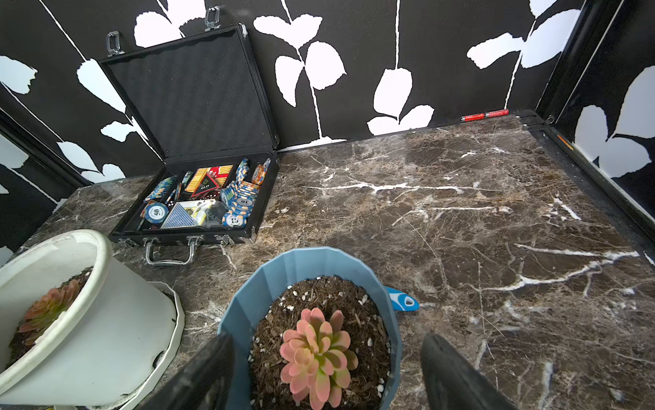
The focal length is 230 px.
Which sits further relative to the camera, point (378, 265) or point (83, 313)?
point (378, 265)

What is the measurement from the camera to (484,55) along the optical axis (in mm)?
423

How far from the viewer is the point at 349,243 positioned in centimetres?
35.1

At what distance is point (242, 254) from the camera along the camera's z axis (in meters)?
0.377

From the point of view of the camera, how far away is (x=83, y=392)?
0.229 metres

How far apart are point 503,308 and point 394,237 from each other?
142 millimetres

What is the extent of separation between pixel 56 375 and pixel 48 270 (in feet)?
0.412

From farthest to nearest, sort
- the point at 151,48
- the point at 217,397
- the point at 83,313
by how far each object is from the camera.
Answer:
the point at 151,48, the point at 83,313, the point at 217,397

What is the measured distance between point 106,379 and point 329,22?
53.6 centimetres

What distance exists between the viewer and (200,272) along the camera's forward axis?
1.223 ft

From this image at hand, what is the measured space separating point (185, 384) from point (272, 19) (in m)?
0.467

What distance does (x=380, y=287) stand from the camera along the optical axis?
0.546 ft

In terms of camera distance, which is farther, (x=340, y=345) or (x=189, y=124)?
(x=189, y=124)

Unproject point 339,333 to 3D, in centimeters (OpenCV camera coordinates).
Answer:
(1.0, 9.4, 18.0)

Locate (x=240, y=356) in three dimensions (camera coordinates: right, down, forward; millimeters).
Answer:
(-70, 113, 182)

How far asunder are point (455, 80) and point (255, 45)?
374mm

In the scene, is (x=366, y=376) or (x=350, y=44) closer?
(x=366, y=376)

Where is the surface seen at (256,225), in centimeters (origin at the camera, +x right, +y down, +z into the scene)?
(-12.3, 3.3, 39.7)

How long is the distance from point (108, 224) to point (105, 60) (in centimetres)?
30.8

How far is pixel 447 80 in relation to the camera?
453 millimetres

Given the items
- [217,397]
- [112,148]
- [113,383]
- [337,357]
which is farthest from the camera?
[112,148]

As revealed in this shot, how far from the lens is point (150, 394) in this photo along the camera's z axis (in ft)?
0.878

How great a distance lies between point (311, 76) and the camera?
45.0 centimetres
